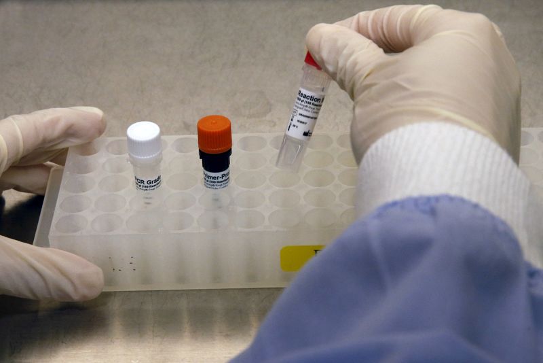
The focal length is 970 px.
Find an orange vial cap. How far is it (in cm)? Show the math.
Pixel: (214, 134)
Edges: (213, 115), (216, 153)
Size in pixels = √((216 - 213)² + (153 - 115)²) = 38 px
Actual size ≈ 1.2 cm
Distance = focal length · actual size / size in pixels = 970 · 1.2 / 38 = 30.6 cm
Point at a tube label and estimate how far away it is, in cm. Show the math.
Pixel: (305, 114)
Edges: (296, 138), (312, 92)
Size in pixels = √((312 - 296)² + (138 - 92)²) = 49 px
Actual size ≈ 1.6 cm
Distance = focal length · actual size / size in pixels = 970 · 1.6 / 49 = 31.7 cm
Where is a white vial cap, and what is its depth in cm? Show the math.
Pixel: (144, 141)
Edges: (140, 121), (148, 160)
Size in pixels = √((148 - 140)² + (160 - 121)²) = 40 px
Actual size ≈ 1.3 cm
Distance = focal length · actual size / size in pixels = 970 · 1.3 / 40 = 31.5 cm
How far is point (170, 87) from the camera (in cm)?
41.6
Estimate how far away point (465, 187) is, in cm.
24.0
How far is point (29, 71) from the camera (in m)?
0.424
